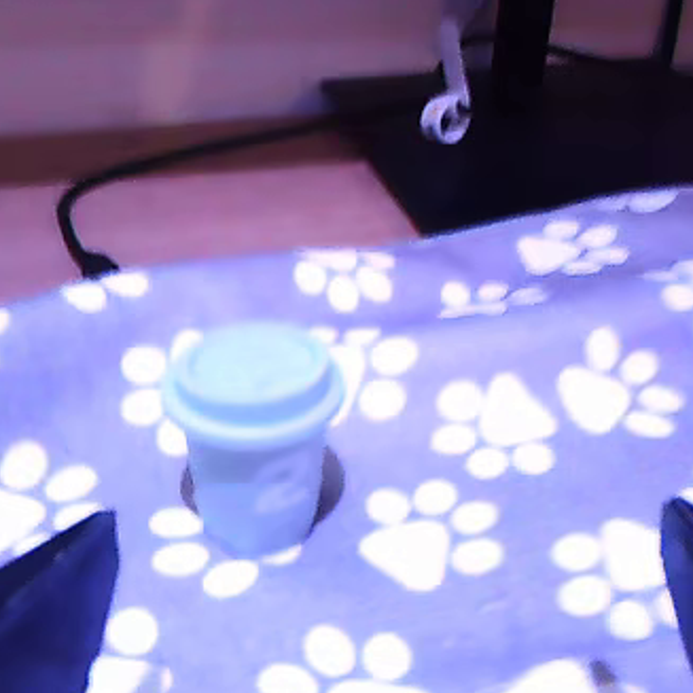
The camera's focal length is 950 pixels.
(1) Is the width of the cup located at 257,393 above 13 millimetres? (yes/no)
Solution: yes
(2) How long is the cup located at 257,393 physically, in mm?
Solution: End to end, the cup located at 257,393 spans about 47 millimetres.
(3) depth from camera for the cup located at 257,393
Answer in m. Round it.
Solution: The cup located at 257,393 sits 0.18 metres from the camera.
